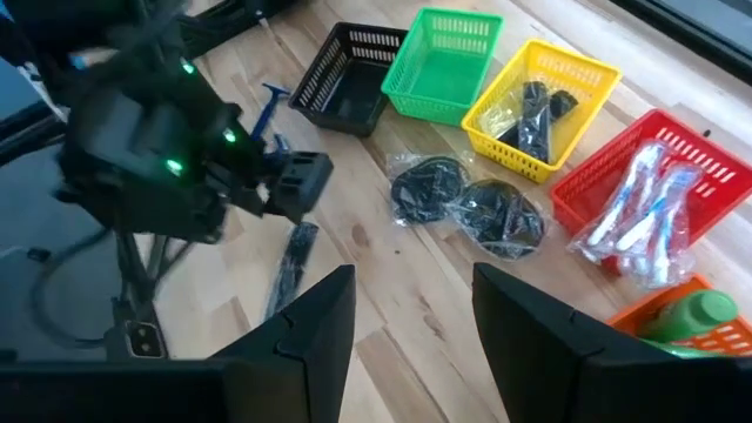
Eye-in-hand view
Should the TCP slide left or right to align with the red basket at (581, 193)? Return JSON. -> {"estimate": "right"}
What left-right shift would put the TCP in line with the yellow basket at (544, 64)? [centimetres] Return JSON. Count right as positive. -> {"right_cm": 18.4}
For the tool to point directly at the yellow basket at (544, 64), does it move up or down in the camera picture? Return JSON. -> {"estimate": "up"}
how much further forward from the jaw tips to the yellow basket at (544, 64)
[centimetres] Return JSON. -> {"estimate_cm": 39.6}
